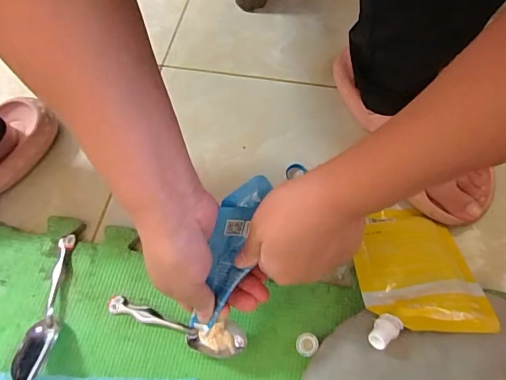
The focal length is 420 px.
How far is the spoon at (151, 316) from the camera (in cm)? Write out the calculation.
Edges: (107, 309), (247, 341)
Physical size parallel to the image plane ~ 13.3 cm
Size in pixels = sqrt((247 - 107)**2 + (341 - 309)**2) = 144 px
Depth = focal length * physical size / size in pixels = 420 * 13.3 / 144 = 38.8 cm
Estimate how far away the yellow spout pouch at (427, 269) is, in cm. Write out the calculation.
Edges: (368, 218), (500, 330)
Physical size parallel to the image plane ~ 16.3 cm
Size in pixels = sqrt((500 - 368)**2 + (330 - 218)**2) = 173 px
Depth = focal length * physical size / size in pixels = 420 * 16.3 / 173 = 39.6 cm
